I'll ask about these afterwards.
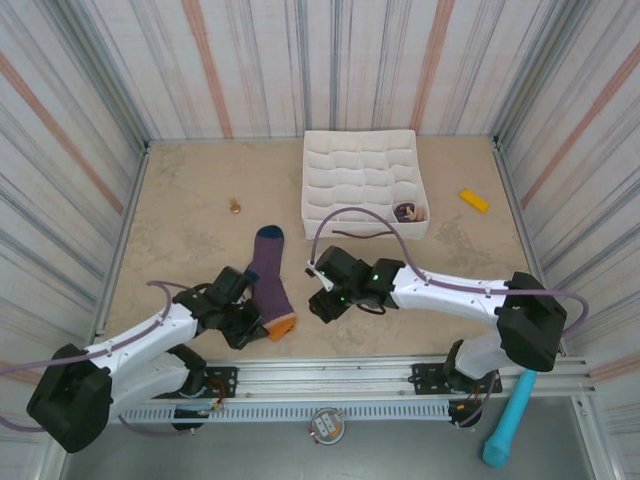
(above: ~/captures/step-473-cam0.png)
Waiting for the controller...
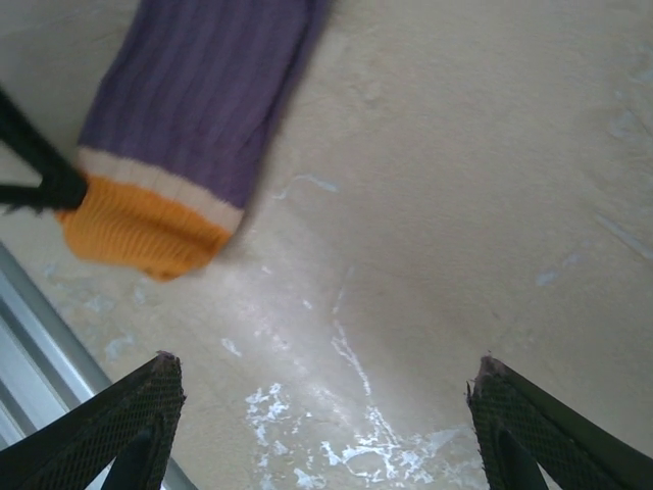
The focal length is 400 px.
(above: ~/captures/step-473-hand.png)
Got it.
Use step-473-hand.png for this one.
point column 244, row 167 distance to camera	17.8 cm
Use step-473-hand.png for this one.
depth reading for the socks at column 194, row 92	17.9 cm
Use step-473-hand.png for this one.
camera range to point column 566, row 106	15.8 cm
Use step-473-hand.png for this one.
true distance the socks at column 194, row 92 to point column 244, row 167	4.1 cm
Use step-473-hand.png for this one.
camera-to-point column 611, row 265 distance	15.4 cm
